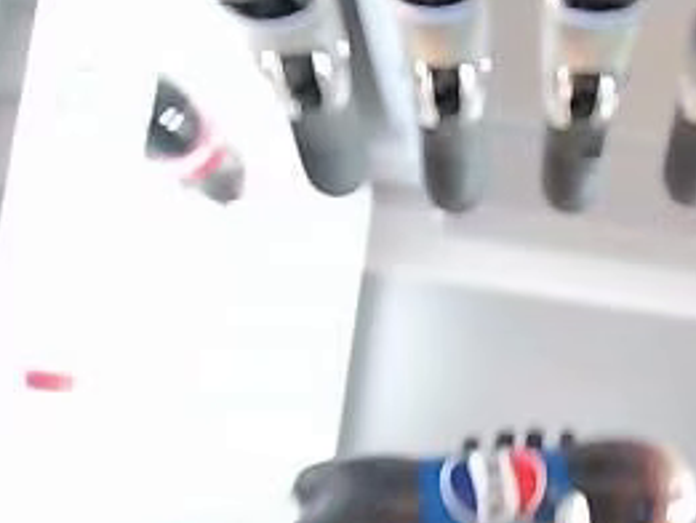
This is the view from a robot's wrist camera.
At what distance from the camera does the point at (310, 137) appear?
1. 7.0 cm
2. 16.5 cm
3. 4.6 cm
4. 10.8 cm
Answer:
2
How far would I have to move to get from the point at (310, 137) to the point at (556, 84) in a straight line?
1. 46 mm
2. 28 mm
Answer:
1
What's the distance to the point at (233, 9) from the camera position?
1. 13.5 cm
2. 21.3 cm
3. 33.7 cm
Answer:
1
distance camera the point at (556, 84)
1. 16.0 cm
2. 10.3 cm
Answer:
1
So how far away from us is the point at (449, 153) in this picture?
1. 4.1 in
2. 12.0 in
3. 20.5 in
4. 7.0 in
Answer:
4
